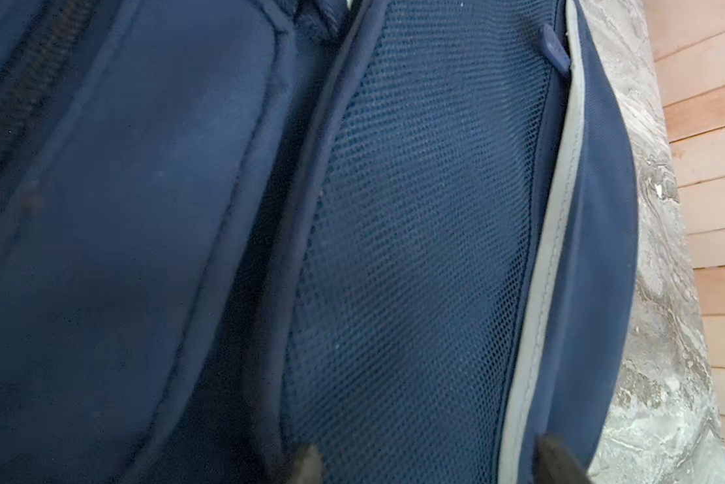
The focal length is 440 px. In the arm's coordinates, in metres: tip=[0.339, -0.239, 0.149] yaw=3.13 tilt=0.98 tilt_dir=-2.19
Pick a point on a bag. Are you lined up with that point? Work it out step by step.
Bag: pixel (145, 106)
Going straight down, the gripper lands at: (351, 440)
Error right in the image ≈ -0.058 m
Error up in the image ≈ 0.067 m
Image right, in the arm's axes = (cos(yaw), sin(yaw)) = (cos(3.13), sin(3.13)) = (-1.000, 0.012)
Image up, in the arm's axes = (-sin(yaw), cos(yaw)) = (-0.012, -1.000)
Move = error right * image right + error up * image up = -0.058 * (-1.000, 0.012) + 0.067 * (-0.012, -1.000) = (0.057, -0.068) m
New position = tip + move = (0.339, -0.239) + (0.057, -0.068) = (0.396, -0.307) m
Length of the move = sqrt(0.057^2 + (-0.068)^2) = 0.089 m
Lined up (within 0.02 m)? 0.089 >= 0.02, so no
